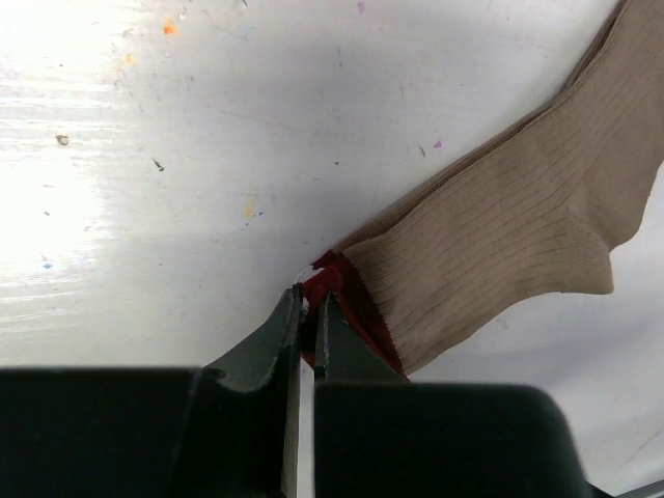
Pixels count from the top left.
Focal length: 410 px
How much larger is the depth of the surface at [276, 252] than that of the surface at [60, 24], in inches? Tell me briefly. Around 1.8 inches deeper.
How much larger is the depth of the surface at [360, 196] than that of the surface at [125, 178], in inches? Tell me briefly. Around 1.1 inches deeper.
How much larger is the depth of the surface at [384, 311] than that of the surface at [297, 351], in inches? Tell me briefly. Around 3.2 inches deeper.
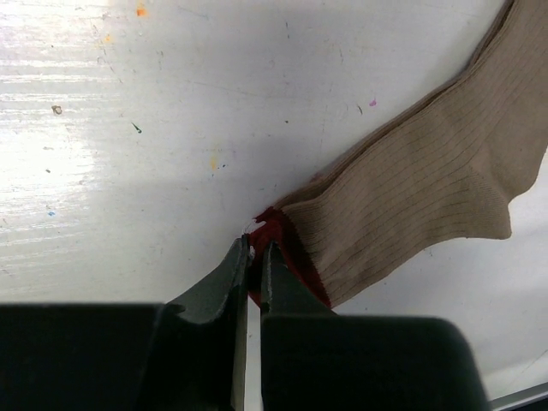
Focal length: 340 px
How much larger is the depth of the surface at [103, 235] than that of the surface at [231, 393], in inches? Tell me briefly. Around 2.6 inches deeper.
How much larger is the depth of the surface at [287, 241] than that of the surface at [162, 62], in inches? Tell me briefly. Around 1.8 inches deeper.
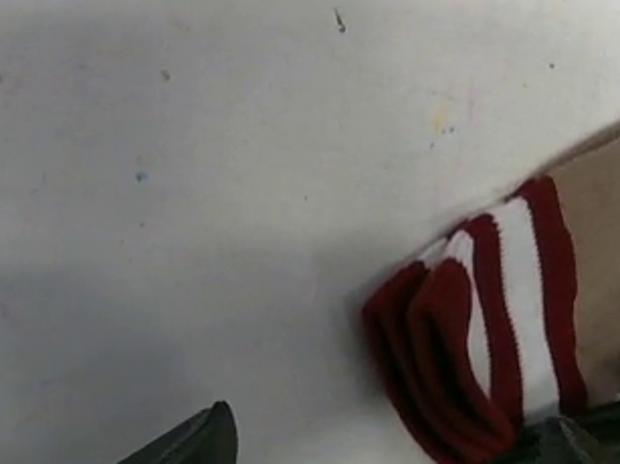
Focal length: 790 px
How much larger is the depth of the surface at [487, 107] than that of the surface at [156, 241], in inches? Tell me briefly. Around 1.2 inches deeper.
